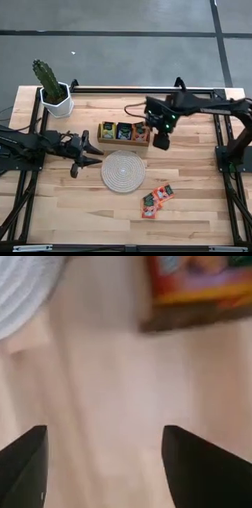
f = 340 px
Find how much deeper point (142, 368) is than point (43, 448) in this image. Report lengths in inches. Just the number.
5.6

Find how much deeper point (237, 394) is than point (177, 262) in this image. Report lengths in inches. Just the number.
1.6

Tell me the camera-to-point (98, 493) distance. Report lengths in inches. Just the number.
9.9

